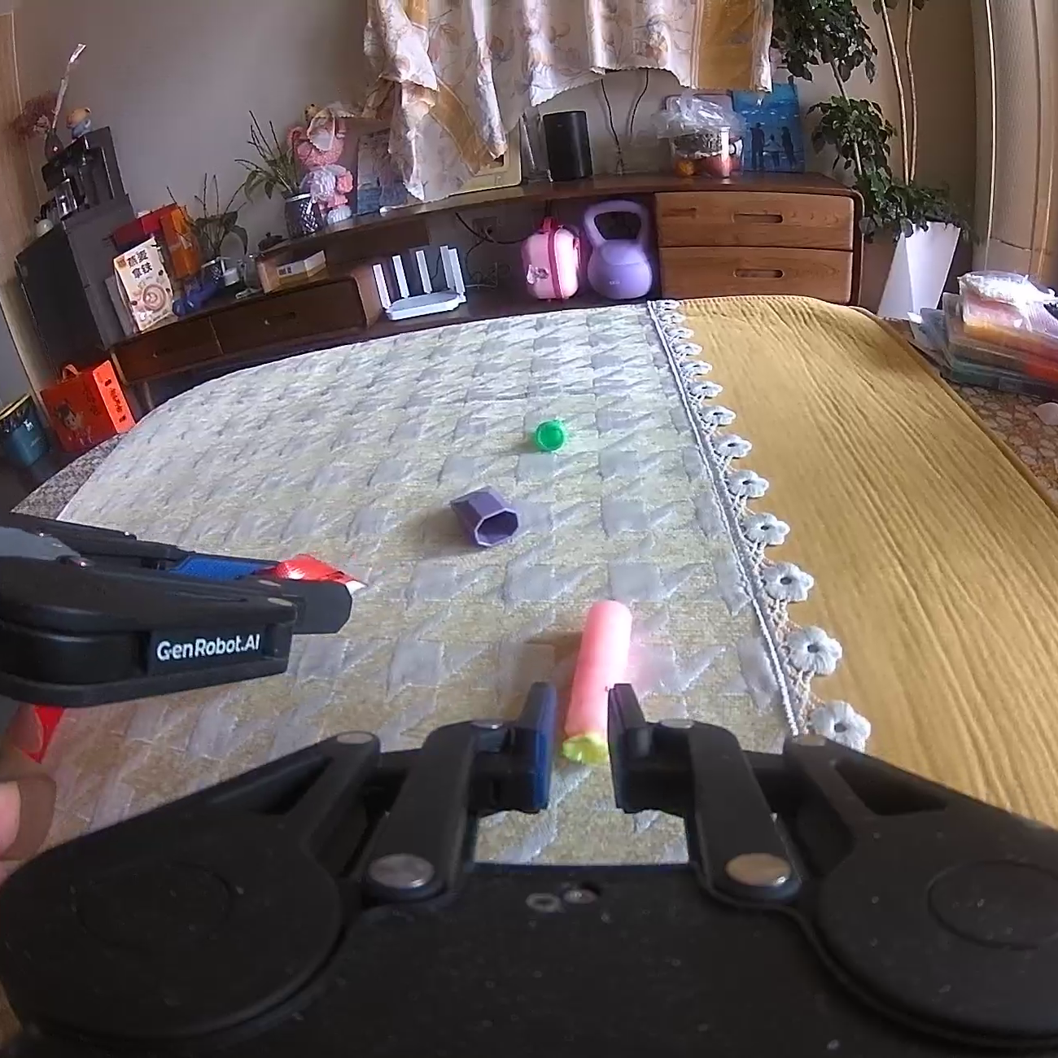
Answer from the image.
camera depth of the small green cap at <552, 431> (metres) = 0.323
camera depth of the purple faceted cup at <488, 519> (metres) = 0.273
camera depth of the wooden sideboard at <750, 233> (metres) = 1.297
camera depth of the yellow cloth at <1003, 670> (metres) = 0.184
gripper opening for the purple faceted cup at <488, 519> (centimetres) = 2.3
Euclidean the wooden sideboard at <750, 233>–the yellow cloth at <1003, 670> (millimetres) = 1412
